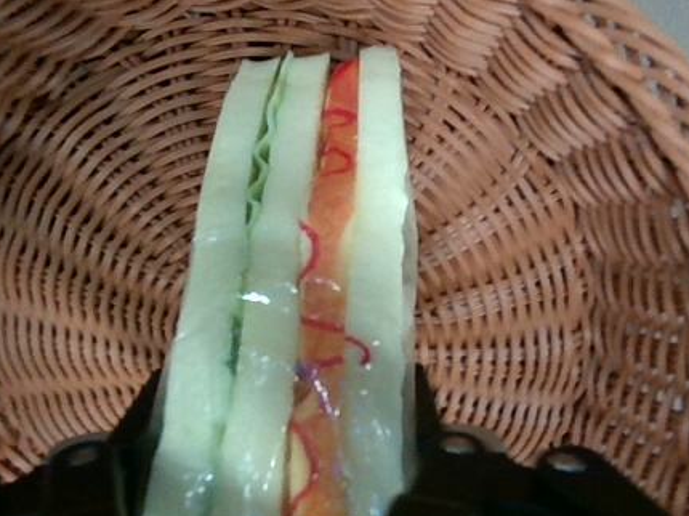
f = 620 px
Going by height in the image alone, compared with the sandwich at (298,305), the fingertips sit lower.
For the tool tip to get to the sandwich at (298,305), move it 4 mm left, 32 mm up and 29 mm back.
